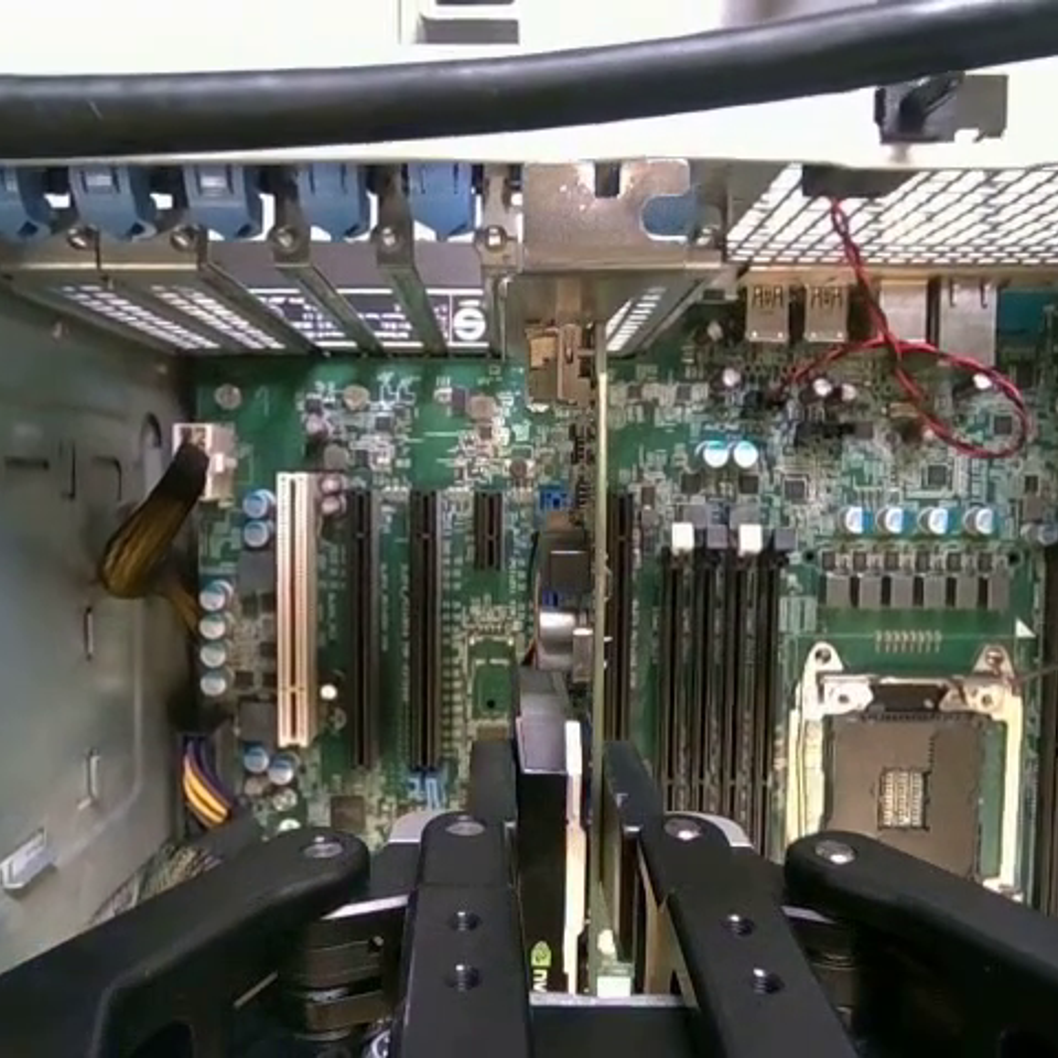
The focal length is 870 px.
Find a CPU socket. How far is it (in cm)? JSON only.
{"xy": [907, 770], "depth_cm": 28.1}
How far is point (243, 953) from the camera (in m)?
0.091
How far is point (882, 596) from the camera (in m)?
0.276
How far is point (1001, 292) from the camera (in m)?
0.261
